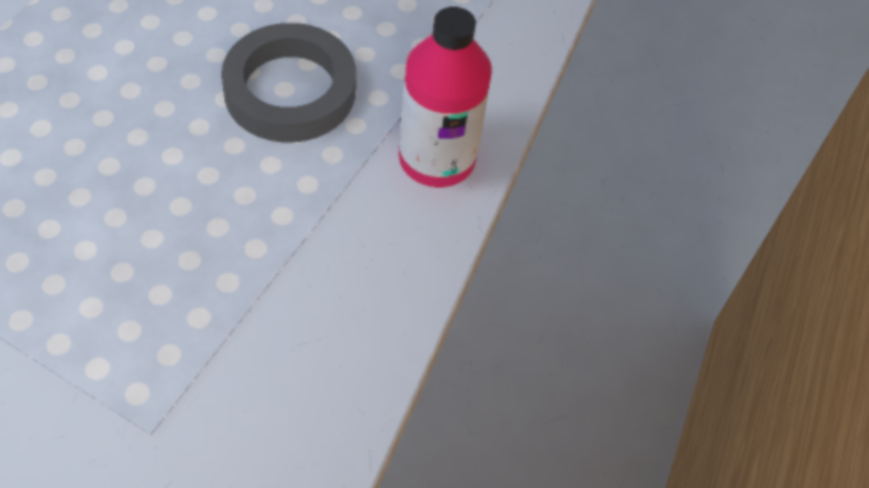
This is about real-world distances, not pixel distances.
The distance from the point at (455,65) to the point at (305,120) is 15.5 cm.
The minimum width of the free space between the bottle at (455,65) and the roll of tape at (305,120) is 5.2 cm.
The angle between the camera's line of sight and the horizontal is 57 degrees.
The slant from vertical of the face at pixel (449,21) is 90 degrees.
